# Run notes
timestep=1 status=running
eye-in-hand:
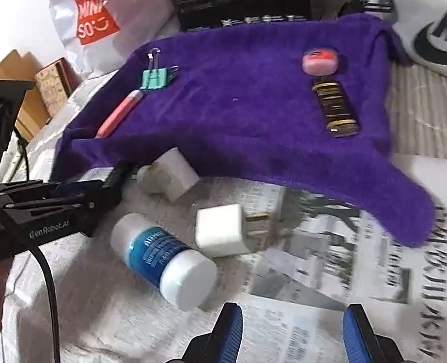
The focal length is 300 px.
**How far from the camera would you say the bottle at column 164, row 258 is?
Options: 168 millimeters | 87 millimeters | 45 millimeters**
168 millimeters

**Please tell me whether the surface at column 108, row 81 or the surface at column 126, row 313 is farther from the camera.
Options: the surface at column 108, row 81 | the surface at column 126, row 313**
the surface at column 108, row 81

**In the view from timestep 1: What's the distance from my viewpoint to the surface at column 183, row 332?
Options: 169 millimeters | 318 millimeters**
169 millimeters

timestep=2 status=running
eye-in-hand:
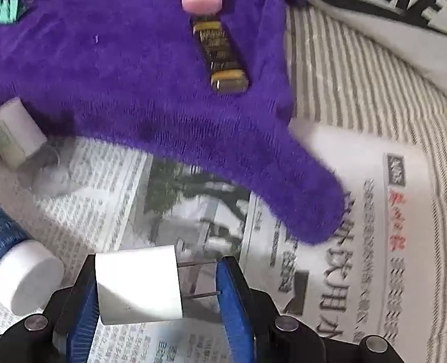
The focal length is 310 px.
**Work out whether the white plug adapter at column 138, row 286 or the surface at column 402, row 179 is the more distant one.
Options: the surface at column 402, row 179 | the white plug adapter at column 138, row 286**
the surface at column 402, row 179

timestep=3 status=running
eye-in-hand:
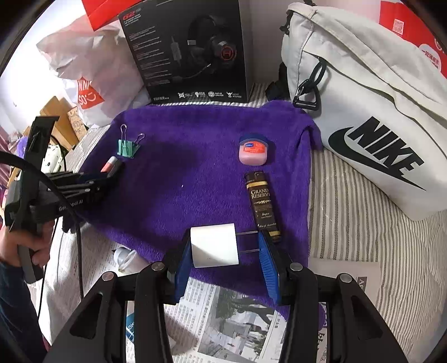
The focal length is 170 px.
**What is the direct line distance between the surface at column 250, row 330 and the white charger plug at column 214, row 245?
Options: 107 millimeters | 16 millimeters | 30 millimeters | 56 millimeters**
107 millimeters

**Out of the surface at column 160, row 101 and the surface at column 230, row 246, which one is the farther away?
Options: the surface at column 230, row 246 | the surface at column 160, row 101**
the surface at column 160, row 101

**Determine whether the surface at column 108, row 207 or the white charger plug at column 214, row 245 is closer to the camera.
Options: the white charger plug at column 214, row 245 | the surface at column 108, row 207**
the white charger plug at column 214, row 245

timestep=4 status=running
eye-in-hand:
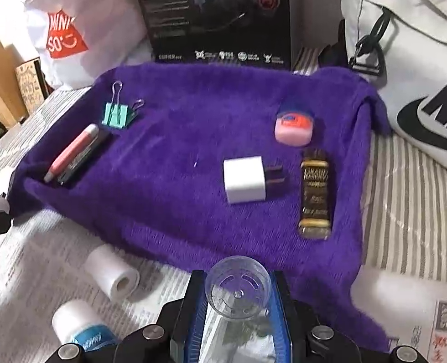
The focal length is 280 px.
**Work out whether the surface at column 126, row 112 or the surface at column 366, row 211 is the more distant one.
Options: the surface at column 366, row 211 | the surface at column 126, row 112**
the surface at column 126, row 112

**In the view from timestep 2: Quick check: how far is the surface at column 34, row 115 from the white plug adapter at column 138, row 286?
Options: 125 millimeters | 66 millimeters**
125 millimeters

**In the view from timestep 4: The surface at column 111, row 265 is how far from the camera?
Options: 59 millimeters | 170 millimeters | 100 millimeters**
170 millimeters

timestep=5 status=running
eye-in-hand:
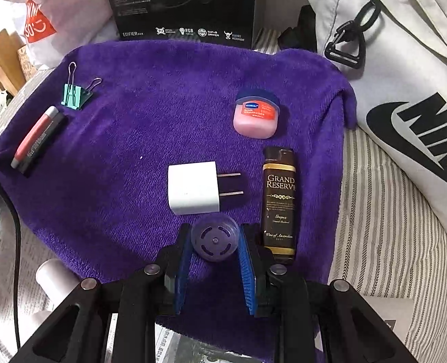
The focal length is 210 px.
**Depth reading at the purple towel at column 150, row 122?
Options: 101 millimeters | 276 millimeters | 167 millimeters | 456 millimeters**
167 millimeters

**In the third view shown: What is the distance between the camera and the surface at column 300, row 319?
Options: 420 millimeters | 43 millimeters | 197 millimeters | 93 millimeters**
43 millimeters

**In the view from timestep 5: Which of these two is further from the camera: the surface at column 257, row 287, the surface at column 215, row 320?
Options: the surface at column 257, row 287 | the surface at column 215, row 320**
the surface at column 215, row 320

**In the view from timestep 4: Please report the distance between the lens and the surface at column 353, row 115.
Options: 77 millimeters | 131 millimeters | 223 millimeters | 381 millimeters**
223 millimeters

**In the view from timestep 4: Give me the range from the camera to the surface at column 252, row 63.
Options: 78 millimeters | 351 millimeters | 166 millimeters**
351 millimeters

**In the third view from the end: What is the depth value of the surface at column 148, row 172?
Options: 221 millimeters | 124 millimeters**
221 millimeters

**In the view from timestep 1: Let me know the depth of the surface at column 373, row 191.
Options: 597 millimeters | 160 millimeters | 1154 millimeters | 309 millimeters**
160 millimeters

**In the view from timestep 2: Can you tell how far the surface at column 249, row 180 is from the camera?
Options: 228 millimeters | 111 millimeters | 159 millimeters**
159 millimeters

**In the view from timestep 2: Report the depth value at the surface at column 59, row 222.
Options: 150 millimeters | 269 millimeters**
150 millimeters

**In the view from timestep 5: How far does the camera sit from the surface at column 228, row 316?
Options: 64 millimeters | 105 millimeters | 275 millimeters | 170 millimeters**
105 millimeters

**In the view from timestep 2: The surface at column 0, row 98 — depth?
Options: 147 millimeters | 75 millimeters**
147 millimeters

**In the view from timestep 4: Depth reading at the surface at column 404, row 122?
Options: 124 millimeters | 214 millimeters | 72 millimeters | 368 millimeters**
214 millimeters

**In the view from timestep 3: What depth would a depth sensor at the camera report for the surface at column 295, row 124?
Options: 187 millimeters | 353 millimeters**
187 millimeters

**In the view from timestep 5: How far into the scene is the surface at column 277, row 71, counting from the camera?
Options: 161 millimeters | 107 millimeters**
161 millimeters

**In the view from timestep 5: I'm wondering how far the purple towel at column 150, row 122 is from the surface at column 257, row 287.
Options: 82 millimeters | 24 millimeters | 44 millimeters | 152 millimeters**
152 millimeters

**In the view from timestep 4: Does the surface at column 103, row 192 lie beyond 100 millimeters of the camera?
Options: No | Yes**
Yes

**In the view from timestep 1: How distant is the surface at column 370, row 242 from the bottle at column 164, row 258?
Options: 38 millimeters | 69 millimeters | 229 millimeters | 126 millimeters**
126 millimeters

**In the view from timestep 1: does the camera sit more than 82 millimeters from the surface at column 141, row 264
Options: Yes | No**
Yes

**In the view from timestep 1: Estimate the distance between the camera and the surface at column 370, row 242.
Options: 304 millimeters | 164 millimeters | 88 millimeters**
164 millimeters

